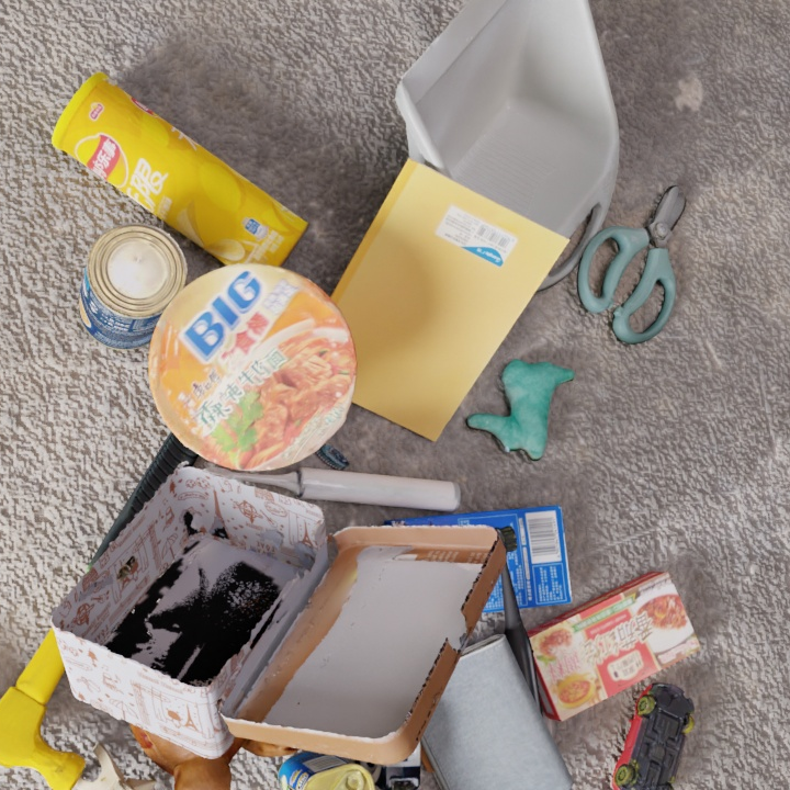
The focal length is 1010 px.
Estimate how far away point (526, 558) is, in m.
0.84
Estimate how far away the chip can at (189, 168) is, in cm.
83.0
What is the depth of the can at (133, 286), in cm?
78.4
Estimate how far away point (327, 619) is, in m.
0.61
